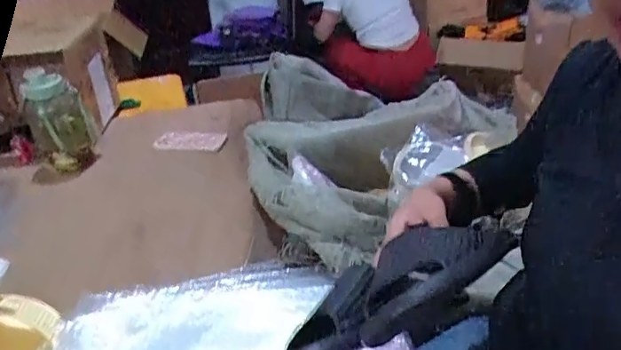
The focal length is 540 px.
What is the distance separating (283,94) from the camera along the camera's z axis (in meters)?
1.157

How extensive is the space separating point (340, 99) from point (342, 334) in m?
0.734

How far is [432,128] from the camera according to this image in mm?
1005

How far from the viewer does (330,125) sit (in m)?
1.059

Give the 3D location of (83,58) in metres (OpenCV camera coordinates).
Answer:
(-0.506, -0.261, 1.208)

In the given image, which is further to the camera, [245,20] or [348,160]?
[245,20]

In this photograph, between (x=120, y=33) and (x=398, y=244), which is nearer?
(x=398, y=244)

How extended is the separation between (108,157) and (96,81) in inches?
10.12

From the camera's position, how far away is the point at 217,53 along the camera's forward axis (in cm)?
213.3

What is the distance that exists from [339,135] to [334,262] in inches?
13.48

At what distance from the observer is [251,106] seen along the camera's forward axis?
1.360 meters

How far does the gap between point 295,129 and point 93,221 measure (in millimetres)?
431

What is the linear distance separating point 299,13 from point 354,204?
6.457 feet

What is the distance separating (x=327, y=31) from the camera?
2614mm

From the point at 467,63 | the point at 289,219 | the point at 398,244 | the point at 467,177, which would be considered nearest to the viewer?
the point at 398,244

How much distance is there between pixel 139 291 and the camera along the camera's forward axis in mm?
784

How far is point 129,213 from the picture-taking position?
1.043 metres

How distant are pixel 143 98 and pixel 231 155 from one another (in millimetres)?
524

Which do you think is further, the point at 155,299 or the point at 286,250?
the point at 286,250

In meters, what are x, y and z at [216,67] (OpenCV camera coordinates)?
(-0.394, -0.454, 2.279)

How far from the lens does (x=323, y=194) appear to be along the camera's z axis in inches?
32.95

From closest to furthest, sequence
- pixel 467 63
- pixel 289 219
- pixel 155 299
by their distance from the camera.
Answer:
pixel 155 299, pixel 289 219, pixel 467 63

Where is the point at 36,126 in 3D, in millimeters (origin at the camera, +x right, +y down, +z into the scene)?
(-582, -103, 1150)
